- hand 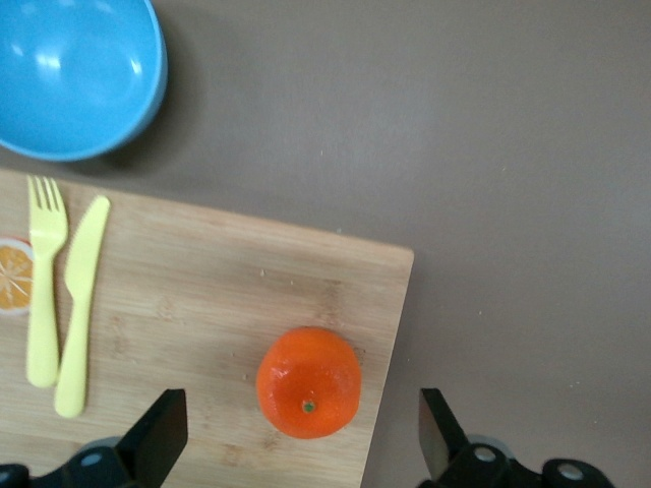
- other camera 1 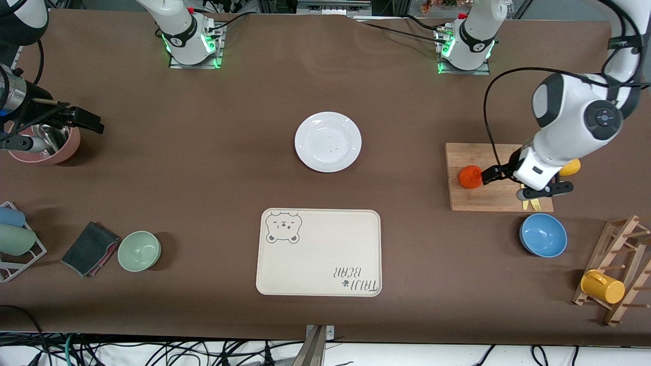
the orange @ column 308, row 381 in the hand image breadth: 72 millimeters
